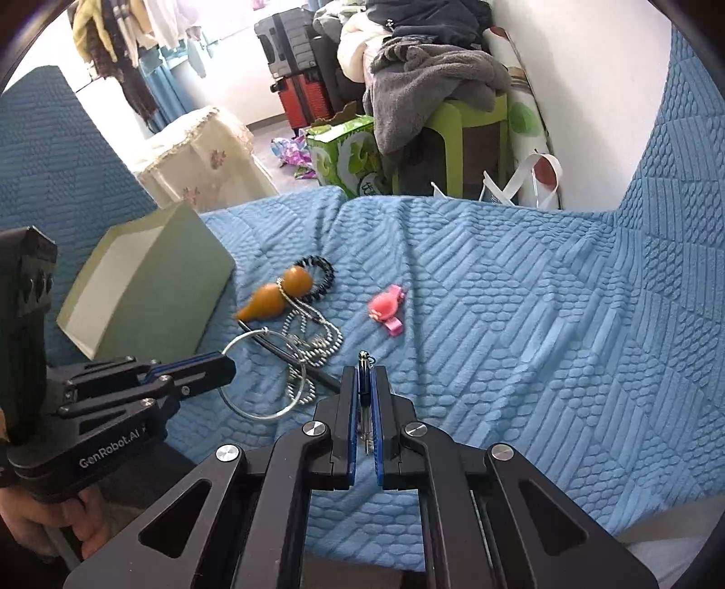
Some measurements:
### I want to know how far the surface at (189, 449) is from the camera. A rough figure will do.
Estimated at 196 mm.

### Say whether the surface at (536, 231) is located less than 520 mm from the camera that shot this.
yes

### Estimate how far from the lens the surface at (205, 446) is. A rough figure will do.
Depth: 196 mm.

